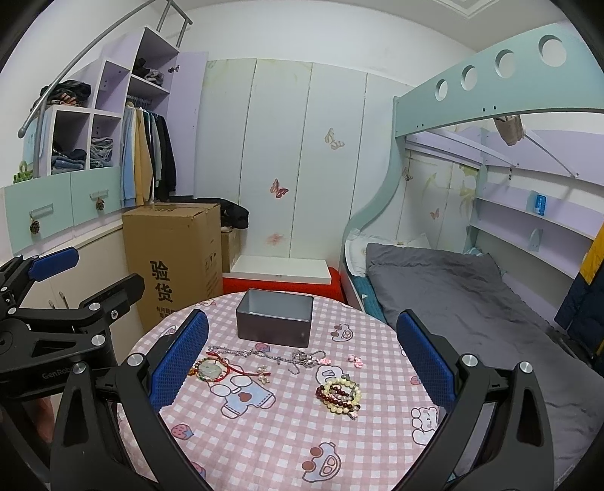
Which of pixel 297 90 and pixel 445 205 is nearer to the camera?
pixel 297 90

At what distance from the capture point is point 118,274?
35.11 inches

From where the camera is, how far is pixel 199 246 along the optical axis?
37.37 inches

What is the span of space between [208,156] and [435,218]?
5.824ft

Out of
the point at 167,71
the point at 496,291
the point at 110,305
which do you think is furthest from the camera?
the point at 167,71

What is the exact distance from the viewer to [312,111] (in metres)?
1.40

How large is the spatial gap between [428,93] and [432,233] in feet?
3.66

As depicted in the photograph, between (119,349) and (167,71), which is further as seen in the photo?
(167,71)

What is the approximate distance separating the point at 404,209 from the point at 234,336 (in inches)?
61.31

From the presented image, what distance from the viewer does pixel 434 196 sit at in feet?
5.18

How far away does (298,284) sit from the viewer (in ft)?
4.62

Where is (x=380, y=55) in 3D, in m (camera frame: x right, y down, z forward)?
(0.600, -1.443, 1.249)

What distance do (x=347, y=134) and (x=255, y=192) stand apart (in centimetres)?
74.9

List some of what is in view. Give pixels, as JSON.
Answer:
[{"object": "beaded bracelets", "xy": [340, 393]}, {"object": "silver chain", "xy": [264, 354]}]

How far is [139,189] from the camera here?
3.369 ft

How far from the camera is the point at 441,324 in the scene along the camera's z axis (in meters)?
0.81

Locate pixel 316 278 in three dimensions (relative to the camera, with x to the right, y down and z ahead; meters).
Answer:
(0.093, 0.204, 1.434)

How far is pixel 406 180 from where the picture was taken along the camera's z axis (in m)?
1.55
